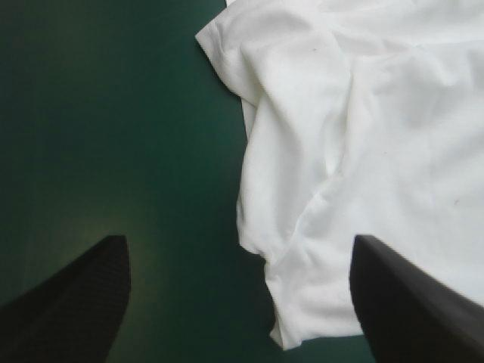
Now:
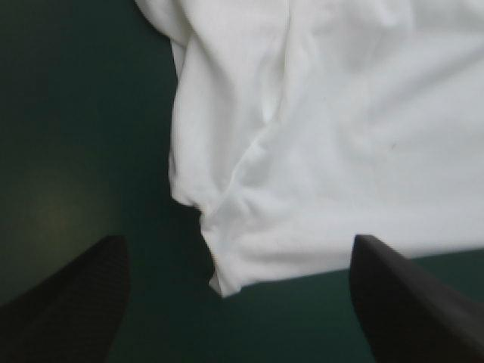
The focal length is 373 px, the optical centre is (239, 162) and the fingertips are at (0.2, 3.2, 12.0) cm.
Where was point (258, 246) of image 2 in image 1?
[319, 300]
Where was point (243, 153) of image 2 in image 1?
[306, 205]
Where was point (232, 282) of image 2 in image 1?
[294, 335]
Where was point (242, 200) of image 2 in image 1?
[304, 250]
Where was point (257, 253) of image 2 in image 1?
[318, 307]
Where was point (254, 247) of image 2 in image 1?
[315, 300]
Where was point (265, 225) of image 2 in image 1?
[326, 278]
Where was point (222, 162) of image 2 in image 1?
[287, 212]
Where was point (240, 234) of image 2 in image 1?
[301, 285]
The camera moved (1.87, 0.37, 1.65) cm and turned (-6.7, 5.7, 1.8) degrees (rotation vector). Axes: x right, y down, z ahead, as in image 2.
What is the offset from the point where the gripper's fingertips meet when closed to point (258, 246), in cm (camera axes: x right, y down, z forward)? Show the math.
In image 1: (319, 300)
Lens distortion: small
Without the rotation = (319, 300) rotated by (6.7, -5.7, -1.8) degrees = (282, 249)
Shift in x = 282 - 258 = 24 px
Pixels from centre = 282 - 239 = 43 px
Depth = (focal length · move right - pixels from centre · move ahead) / shift = (373 · 1.87 - 43 · 1.65) / 24 = (697.51 - 70.95) / 24 = 626.56 / 24 = 26.1 cm
Right of the camera = (x - centre x) · depth / focal length = (258 - 239) · 26.1 / 373 = 1.3 cm
Down from the camera = (y - centre y) · depth / focal length = (246 - 162) · 26.1 / 373 = 5.9 cm
From the fingertips = (right, down, depth) - fingertips = (1.3, 5.9, 26.1) - (0.2, 3.2, 12.0) = (1.1, 2.7, 14.1) cm
Would the fingertips close on that exact spot? no
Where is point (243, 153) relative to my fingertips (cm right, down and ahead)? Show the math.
In image 1: (306, 205)
Lens distortion: small
Without the rotation = (306, 205) rotated by (6.7, -5.7, -1.8) degrees = (269, 159)
Shift in x = 269 - 243 = 26 px
Pixels from centre = 269 - 239 = 30 px
Depth = (focal length · move right - pixels from centre · move ahead) / shift = (373 · 1.87 - 30 · 1.65) / 26 = (697.51 - 49.5) / 26 = 648.01 / 26 = 24.9 cm
Right of the camera = (x - centre x) · depth / focal length = (243 - 239) · 24.9 / 373 = 0.3 cm
Down from the camera = (y - centre y) · depth / focal length = (153 - 162) · 24.9 / 373 = -0.6 cm
From the fingertips = (right, down, depth) - fingertips = (0.3, -0.6, 24.9) - (0.2, 3.2, 12.0) = (0.1, -3.8, 12.9) cm
Would the fingertips close on that exact spot? no
